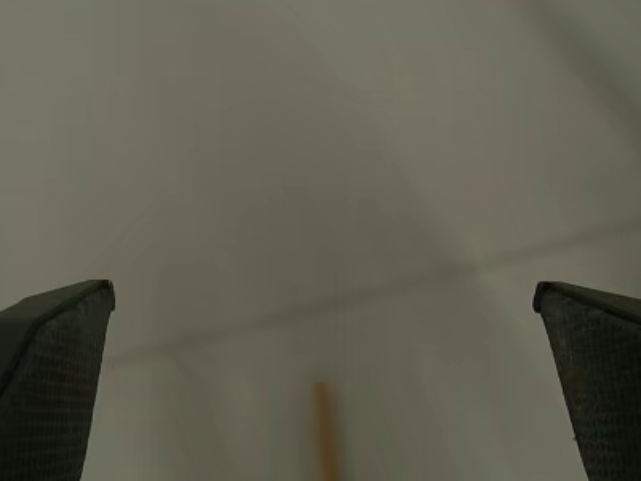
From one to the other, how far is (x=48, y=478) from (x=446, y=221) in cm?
19.3

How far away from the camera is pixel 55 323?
0.076 meters

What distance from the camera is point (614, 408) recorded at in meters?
0.084

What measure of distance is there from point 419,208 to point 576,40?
0.379 feet

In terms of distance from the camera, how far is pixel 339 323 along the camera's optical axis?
21.9 cm

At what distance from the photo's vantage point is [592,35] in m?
0.291

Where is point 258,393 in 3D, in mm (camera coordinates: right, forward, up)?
(-20, 203, -50)

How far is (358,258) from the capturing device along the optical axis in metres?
0.233

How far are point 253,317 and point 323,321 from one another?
0.024 m

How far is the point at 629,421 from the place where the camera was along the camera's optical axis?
8.0 centimetres

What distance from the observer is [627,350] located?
8.1cm

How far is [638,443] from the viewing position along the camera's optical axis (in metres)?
0.078

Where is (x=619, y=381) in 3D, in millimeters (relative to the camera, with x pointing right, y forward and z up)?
(38, 83, -18)

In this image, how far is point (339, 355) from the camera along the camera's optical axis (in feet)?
0.695

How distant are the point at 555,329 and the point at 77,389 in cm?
7.3

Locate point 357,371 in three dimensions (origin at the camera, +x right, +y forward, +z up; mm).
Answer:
(12, 209, -43)

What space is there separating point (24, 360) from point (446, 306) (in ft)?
0.568

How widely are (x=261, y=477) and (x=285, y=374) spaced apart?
34mm
